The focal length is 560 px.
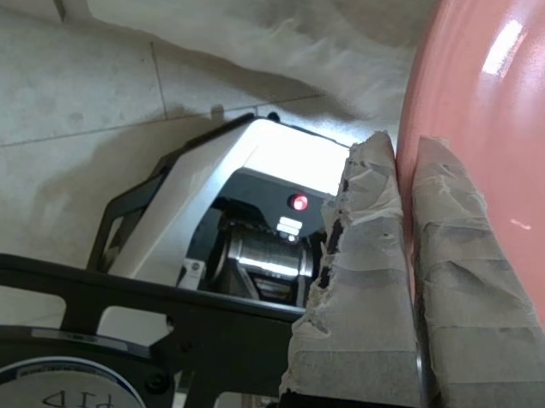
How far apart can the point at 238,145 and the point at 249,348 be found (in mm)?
663

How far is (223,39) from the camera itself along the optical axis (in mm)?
728

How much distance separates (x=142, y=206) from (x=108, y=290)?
0.678m

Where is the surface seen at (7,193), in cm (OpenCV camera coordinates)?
(-47.5, -2.1, 108.6)

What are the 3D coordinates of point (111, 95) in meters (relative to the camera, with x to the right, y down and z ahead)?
(-0.301, -0.207, 1.103)

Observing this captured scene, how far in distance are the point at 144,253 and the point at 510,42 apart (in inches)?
32.44

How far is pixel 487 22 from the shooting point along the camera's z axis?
13.2cm

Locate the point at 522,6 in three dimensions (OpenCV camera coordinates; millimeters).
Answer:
(65, -52, 136)

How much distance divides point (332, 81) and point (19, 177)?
62.0 centimetres

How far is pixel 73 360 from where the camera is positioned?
265 millimetres

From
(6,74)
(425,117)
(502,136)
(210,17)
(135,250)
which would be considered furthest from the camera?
(6,74)

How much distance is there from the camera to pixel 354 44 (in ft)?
2.349

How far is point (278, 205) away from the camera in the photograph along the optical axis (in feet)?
3.166

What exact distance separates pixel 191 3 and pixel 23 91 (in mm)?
535

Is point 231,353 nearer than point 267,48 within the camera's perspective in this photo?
Yes

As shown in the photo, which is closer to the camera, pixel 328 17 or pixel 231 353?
pixel 231 353

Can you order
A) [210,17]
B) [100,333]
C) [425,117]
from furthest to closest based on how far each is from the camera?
[210,17] > [100,333] > [425,117]

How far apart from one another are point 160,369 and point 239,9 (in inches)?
20.01

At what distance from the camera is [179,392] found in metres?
0.289

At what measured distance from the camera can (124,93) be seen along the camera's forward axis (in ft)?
3.632

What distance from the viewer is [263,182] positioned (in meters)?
0.951

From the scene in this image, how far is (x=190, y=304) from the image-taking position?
287 millimetres

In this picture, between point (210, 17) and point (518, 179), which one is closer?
point (518, 179)
